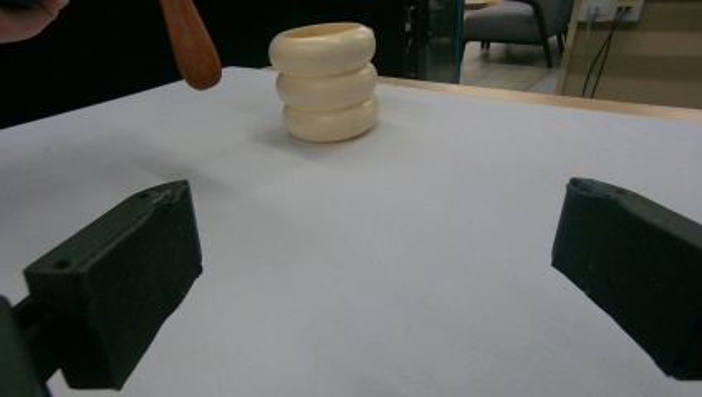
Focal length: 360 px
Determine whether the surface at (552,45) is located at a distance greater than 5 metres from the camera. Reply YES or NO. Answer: NO
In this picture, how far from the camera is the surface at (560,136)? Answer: It's 0.327 metres away.
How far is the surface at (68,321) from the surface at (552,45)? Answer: It comes to 4.079 metres.
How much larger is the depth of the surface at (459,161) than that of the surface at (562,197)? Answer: Just about 0.060 metres.
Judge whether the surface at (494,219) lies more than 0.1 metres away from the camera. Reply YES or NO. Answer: YES
